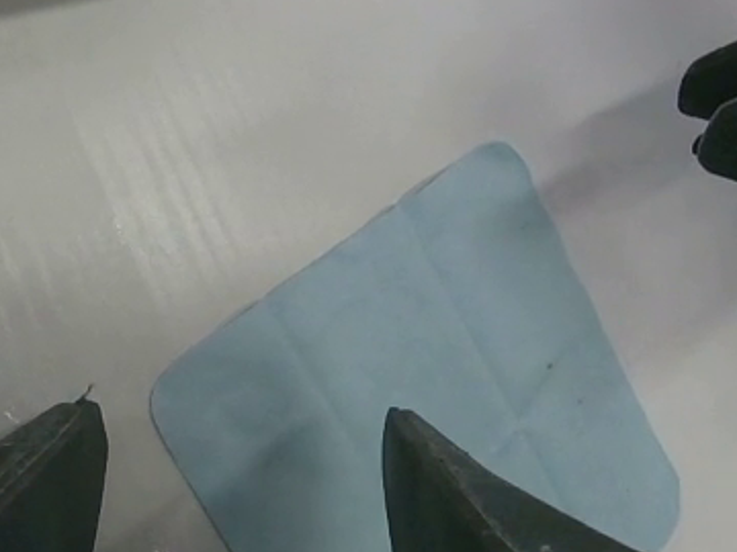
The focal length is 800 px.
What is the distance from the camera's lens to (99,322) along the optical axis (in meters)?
0.154

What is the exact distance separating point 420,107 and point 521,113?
0.040 metres

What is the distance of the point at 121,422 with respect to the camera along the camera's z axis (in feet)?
0.502

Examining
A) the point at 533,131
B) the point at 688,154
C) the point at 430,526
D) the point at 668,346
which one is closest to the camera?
the point at 430,526

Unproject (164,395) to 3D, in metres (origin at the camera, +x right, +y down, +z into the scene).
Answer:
(-0.042, 0.024, 0.159)

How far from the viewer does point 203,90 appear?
0.585ft

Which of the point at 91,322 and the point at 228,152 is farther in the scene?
the point at 228,152

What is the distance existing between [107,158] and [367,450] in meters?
0.089

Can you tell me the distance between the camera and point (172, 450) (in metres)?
0.158

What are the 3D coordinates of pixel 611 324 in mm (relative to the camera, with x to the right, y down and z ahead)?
(74, 15, 256)

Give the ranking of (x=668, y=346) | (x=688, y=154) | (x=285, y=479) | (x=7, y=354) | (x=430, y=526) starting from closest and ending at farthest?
(x=430, y=526) < (x=7, y=354) < (x=285, y=479) < (x=668, y=346) < (x=688, y=154)

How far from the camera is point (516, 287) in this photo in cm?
23.2

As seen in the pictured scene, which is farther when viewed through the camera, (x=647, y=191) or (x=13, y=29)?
(x=647, y=191)

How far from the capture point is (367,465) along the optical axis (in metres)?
0.188

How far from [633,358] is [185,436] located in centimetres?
15.6

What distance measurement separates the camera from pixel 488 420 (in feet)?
0.708

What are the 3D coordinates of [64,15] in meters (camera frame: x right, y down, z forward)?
(-0.062, -0.053, 0.160)

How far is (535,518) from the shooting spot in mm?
93

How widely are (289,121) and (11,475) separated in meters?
0.116

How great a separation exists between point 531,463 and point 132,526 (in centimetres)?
11.6

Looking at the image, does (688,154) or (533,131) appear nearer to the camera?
(533,131)

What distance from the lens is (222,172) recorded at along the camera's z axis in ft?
0.583

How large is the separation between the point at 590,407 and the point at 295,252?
0.109 metres
